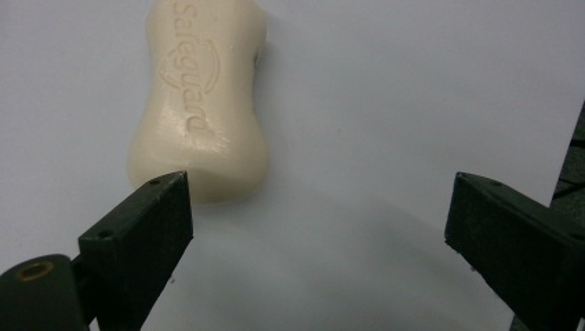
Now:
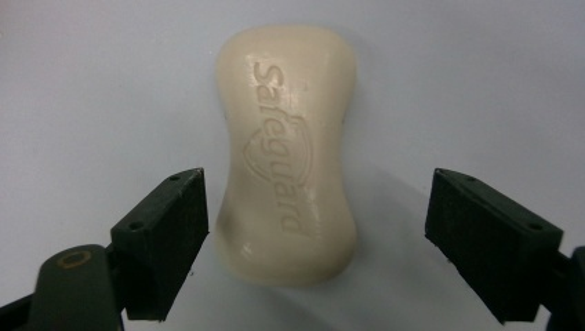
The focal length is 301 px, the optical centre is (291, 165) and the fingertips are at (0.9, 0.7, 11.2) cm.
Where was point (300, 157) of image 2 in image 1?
[208, 70]
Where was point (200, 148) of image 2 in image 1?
[131, 102]
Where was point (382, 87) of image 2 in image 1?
[297, 53]
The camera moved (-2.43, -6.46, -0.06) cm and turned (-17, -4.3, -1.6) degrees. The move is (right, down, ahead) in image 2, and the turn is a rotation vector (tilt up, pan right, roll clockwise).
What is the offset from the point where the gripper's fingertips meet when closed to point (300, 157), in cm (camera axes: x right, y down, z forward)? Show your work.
Match in image 1: (208, 70)
Lens distortion: small
With the camera's turn undone = (208, 70) rotated by (17, 4.3, 1.6) degrees = (225, -41)
Shift in y = -41 - 157 = -198 px
Pixels from centre = -41 - 165 = -206 px
Depth = (focal length · move down - pixels from centre · move ahead) / shift = (301 · (-6.46) - (-206) · (-0.06)) / (-198) = (-1944.46 - 12.36) / (-198) = -1956.82 / (-198) = 9.9 cm
Right of the camera = (x - centre x) · depth / focal length = (300 - 291) · 9.9 / 301 = 0.3 cm
Down from the camera = (y - centre y) · depth / focal length = (157 - 165) · 9.9 / 301 = -0.3 cm
Offset = (right, down, depth) - fingertips = (0.3, -0.3, 9.9) - (0.9, 0.7, 11.2) = (-0.6, -1.0, -1.3) cm
Is that point where the fingertips would close? maybe
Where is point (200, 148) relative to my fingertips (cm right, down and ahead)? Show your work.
Match in image 1: (131, 102)
Lens distortion: small
With the camera's turn undone = (131, 102) rotated by (17, 4.3, 1.6) degrees = (146, -1)
Shift in y = -1 - 148 = -149 px
Pixels from centre = -1 - 165 = -166 px
Depth = (focal length · move down - pixels from centre · move ahead) / shift = (301 · (-6.46) - (-166) · (-0.06)) / (-149) = (-1944.46 - 9.96) / (-149) = -1954.42 / (-149) = 13.1 cm
Right of the camera = (x - centre x) · depth / focal length = (200 - 291) · 13.1 / 301 = -4.0 cm
Down from the camera = (y - centre y) · depth / focal length = (148 - 165) · 13.1 / 301 = -0.7 cm
Offset = (right, down, depth) - fingertips = (-4.0, -0.7, 13.1) - (0.9, 0.7, 11.2) = (-4.9, -1.4, 1.9) cm
Is that point where the fingertips would close? no
